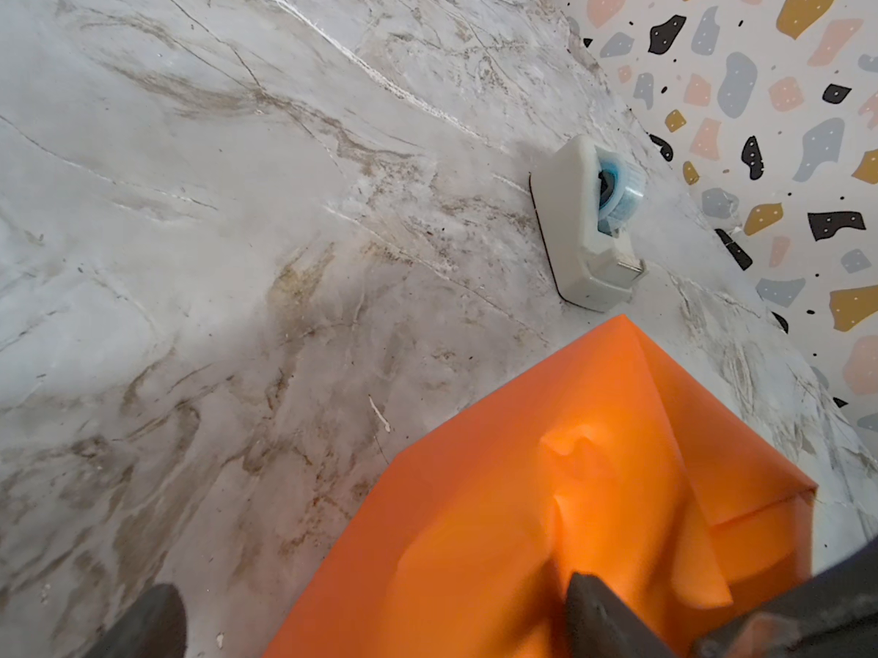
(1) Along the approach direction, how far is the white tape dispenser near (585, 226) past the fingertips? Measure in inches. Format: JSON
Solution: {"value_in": 10.8}
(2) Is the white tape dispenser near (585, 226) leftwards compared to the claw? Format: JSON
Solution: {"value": false}
